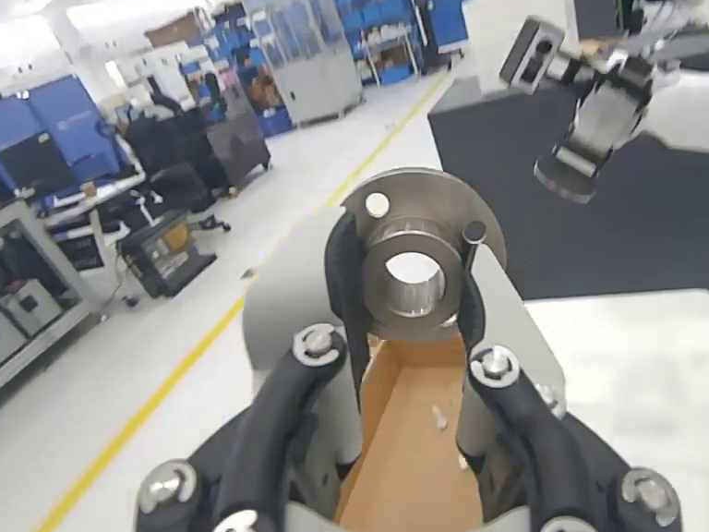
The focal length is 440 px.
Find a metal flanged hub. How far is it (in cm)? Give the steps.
Position in the image: (418, 211)
Endpoints: (411, 168), (445, 322)
Size in the image = sqrt((445 - 411)^2 + (322 - 168)^2) = 158 px
Real size: about 4.6 cm
Distance from the camera = focal length * real size / size in the image = 440 * 4.6 / 158 = 12.8 cm
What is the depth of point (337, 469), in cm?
9.5
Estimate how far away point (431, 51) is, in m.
6.085
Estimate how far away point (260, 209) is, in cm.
379.9
